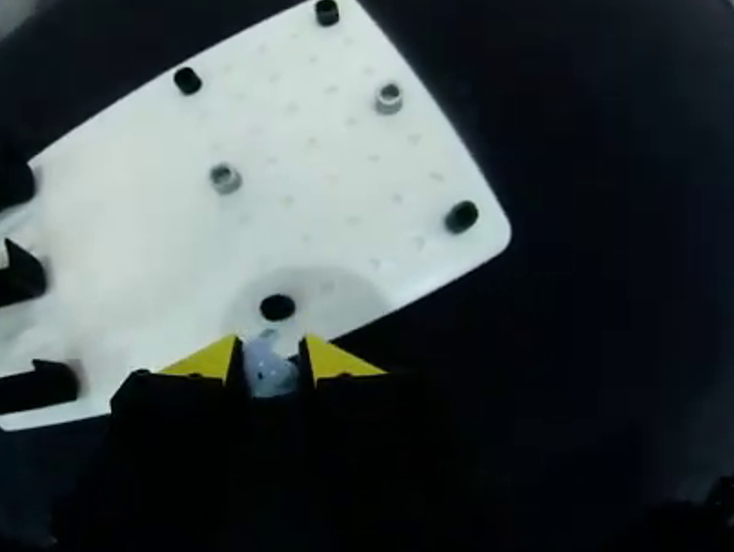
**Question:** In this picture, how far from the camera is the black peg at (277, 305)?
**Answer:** About 14.5cm from the camera.

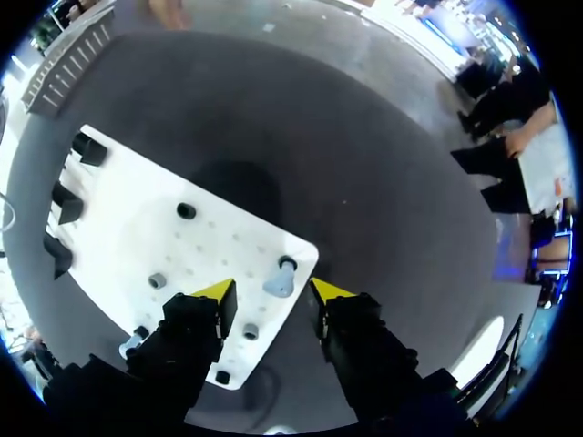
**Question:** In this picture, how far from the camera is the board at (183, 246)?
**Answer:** About 12.7cm from the camera.

